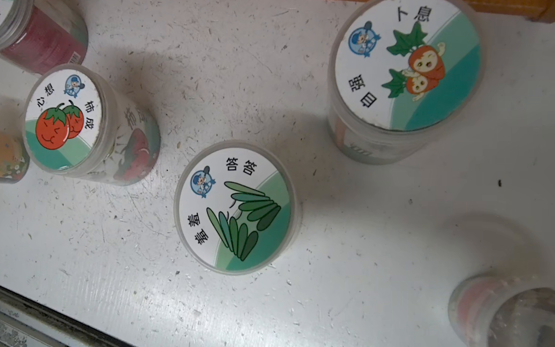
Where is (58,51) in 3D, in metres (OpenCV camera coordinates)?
(-0.226, -0.119, 0.301)

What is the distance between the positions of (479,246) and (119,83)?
35.5 cm

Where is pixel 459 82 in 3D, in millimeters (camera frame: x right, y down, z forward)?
(97, -45, 200)

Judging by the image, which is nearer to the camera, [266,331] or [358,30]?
[358,30]

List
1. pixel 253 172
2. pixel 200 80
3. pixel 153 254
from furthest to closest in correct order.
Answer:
pixel 200 80 > pixel 153 254 > pixel 253 172

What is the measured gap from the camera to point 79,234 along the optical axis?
0.301 m

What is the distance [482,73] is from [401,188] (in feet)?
0.330

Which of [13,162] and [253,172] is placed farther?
[13,162]

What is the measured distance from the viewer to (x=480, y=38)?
203 millimetres

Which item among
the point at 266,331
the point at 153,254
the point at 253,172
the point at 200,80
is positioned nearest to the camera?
the point at 253,172

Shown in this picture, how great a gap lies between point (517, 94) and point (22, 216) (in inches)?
18.90

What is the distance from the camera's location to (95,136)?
0.220 meters

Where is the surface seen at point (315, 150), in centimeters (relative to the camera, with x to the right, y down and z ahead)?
(3.1, -1.8, 28.9)

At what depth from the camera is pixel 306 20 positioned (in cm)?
30.9

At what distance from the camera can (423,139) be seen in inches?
8.15

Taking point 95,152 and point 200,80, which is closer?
point 95,152

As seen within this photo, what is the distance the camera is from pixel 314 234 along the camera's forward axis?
278 mm

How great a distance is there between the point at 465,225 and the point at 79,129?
0.306m

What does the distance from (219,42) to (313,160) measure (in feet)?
0.469

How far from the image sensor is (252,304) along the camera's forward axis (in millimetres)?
274

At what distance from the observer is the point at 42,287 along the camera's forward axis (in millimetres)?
295

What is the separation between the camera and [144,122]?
27.9 cm

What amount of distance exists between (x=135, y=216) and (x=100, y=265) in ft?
0.207
